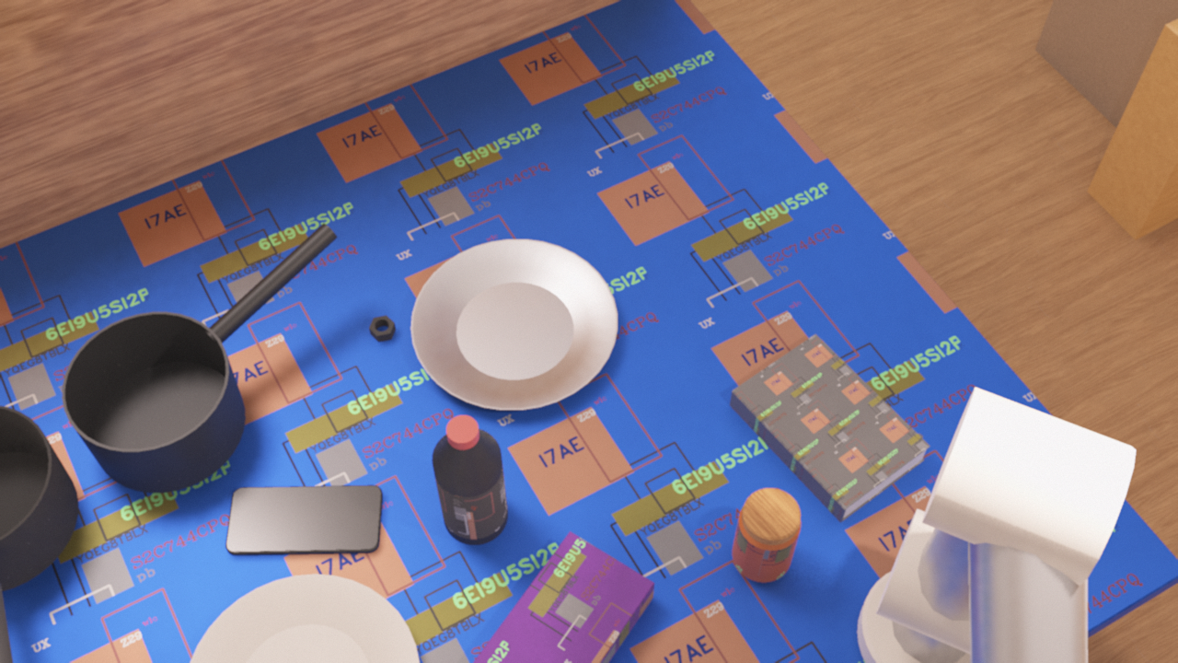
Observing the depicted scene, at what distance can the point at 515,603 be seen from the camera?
1.38m

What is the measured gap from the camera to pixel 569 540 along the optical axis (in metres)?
1.38

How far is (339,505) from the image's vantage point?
1.43 m

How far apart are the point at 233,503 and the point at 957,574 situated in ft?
2.46

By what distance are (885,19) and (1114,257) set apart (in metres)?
0.68

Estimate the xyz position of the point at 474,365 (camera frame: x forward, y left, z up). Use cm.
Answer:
(153.6, 12.8, -3.8)

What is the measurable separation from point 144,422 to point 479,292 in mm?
397

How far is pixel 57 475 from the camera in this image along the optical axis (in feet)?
4.53

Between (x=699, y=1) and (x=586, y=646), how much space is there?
1786 millimetres

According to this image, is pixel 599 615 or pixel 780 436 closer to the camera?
pixel 599 615

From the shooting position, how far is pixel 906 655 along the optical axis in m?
1.32

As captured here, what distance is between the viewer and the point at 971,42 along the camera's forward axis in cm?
273.1

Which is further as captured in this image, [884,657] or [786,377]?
[786,377]

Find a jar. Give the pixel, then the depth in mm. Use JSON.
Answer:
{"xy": [767, 535], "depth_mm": 1313}

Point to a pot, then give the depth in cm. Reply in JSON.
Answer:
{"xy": [168, 388], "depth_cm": 151.9}

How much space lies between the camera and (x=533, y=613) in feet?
4.39

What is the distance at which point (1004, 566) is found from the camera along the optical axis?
0.94 meters

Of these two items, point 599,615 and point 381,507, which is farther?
point 381,507

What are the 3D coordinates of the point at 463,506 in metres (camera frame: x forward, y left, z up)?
(1.345, 0.123, -0.172)
